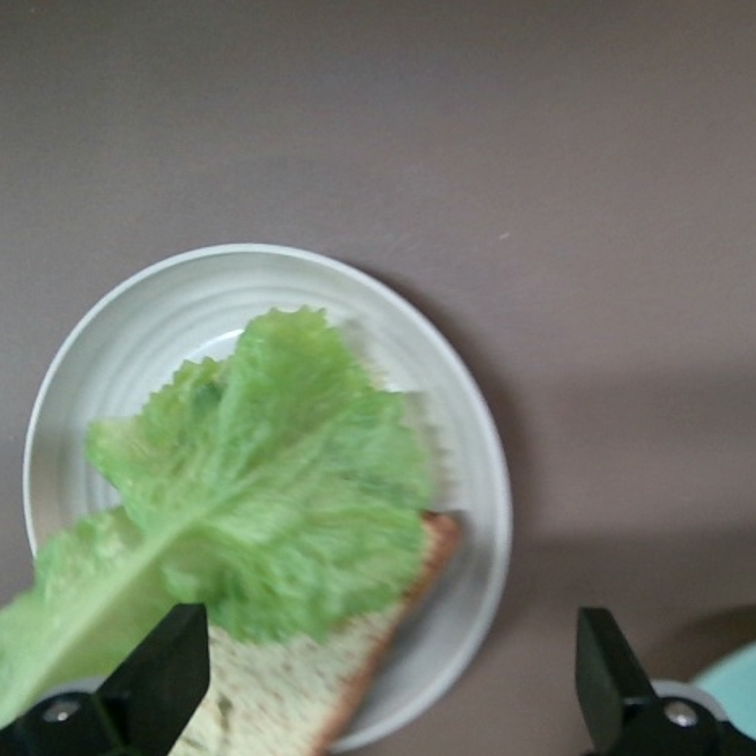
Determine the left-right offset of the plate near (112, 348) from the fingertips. Left by 0.125 m.
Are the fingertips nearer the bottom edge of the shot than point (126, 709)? No.
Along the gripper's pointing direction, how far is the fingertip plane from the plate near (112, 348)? 0.107 m.
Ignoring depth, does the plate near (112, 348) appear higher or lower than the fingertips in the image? Higher.
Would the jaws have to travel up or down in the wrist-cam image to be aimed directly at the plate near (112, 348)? Up.
